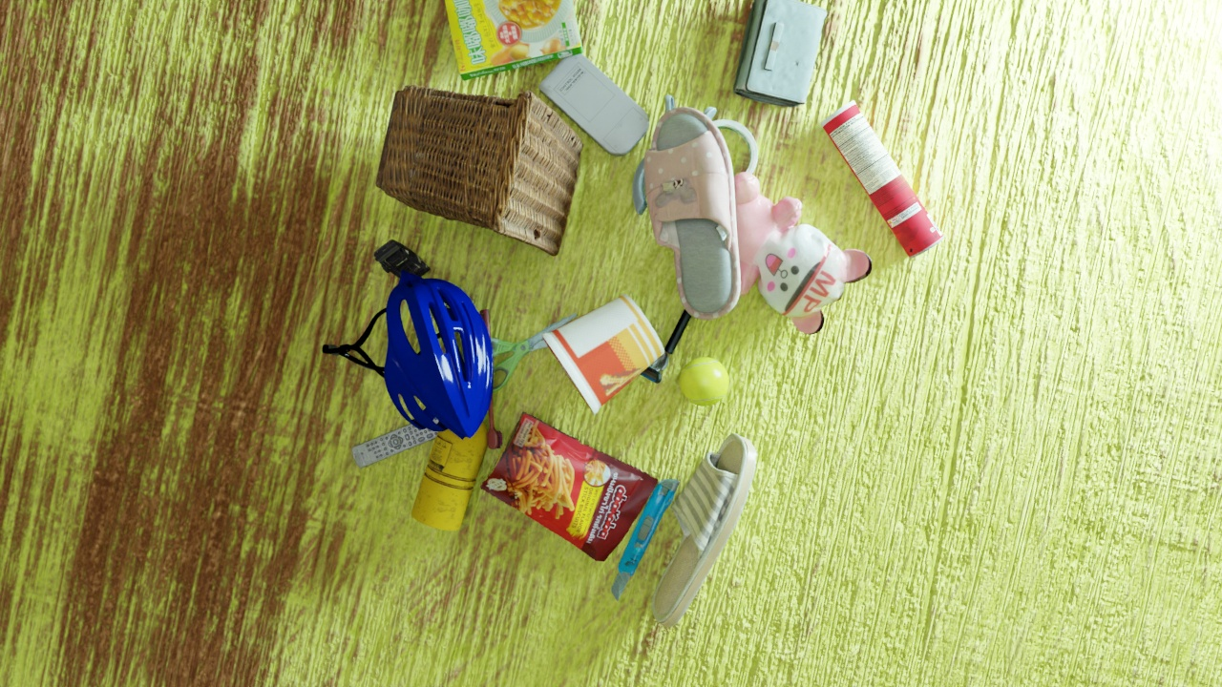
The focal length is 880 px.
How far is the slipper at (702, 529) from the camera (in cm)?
115.0
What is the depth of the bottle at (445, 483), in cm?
117.8
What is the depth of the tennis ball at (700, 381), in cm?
116.1
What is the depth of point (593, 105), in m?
1.17
